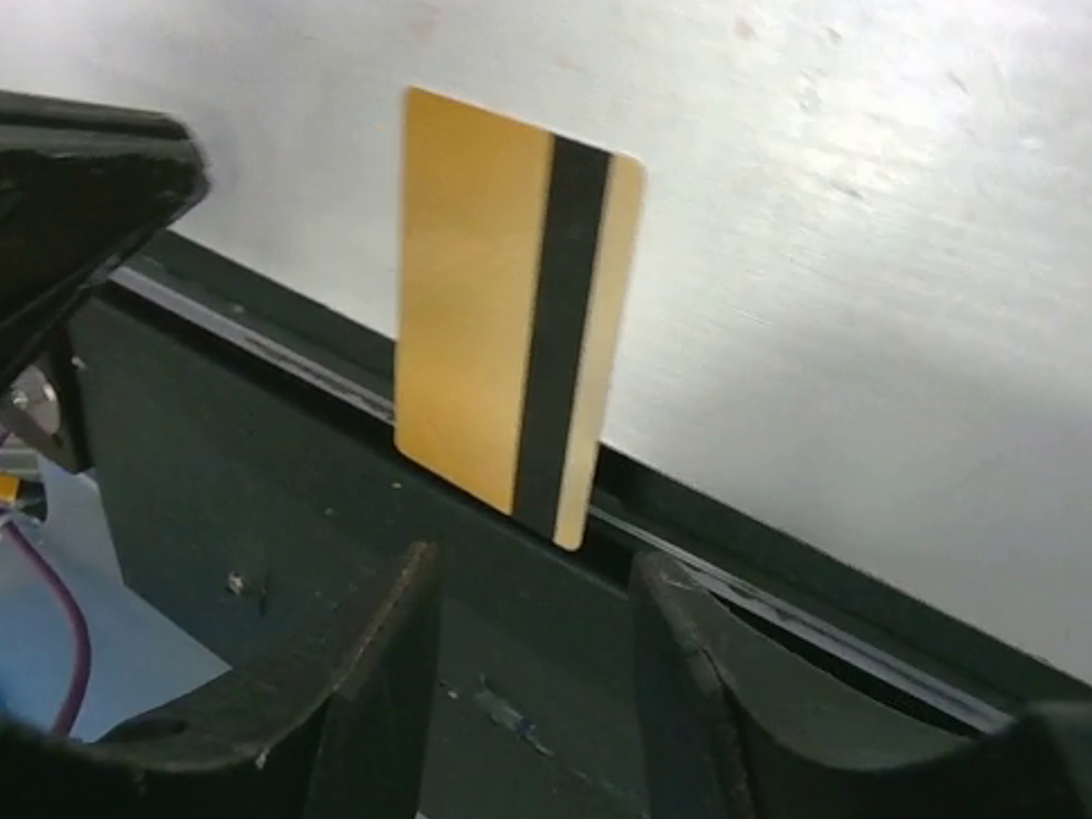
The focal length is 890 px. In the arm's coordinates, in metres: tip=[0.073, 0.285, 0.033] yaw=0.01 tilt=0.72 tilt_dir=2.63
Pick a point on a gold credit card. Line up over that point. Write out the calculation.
Gold credit card: pixel (518, 212)
Going straight down, the gripper lands at: (645, 473)
Error right in the image ≈ -0.030 m
Error up in the image ≈ 0.046 m
Image right, in the arm's axes = (cos(yaw), sin(yaw)) = (cos(0.01), sin(0.01)) = (1.000, 0.010)
Image up, in the arm's axes = (-sin(yaw), cos(yaw)) = (-0.010, 1.000)
Move = error right · image right + error up · image up = -0.030 · (1.000, 0.010) + 0.046 · (-0.010, 1.000) = (-0.030, 0.046) m
Target = tip + move = (0.073, 0.285) + (-0.030, 0.046) = (0.043, 0.331) m
Length of the move = √((-0.030)² + 0.046²) = 0.055 m
Lined up already (within 0.02 m)? 0.055 ≥ 0.02, so no
